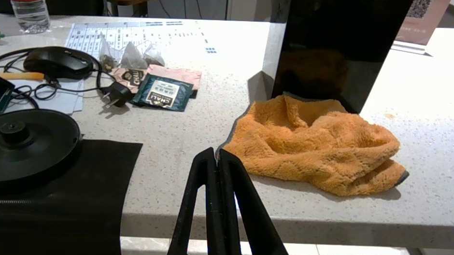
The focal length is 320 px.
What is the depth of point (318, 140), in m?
0.37
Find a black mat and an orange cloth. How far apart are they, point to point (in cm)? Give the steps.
Black mat: pixel (0, 230), depth ~ 30.4 cm
Orange cloth: pixel (317, 143), depth ~ 36.6 cm
Gap across the image ~ 34.4 cm
Depth gap = 36.6 - 30.4 = 6.2 cm
Distance = sqrt(gap across the image**2 + depth gap**2) = sqrt(34.4**2 + 6.2**2) = 35.0 cm
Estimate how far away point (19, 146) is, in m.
0.34
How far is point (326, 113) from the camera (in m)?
0.41
